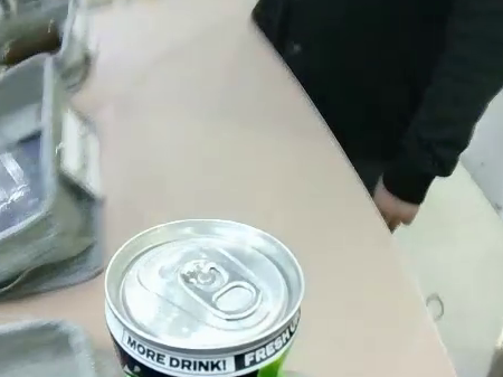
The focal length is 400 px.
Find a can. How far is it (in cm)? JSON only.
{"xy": [203, 293], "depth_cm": 10.8}
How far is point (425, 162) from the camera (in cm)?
46.7
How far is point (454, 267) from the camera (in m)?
1.204
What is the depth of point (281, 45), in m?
0.592
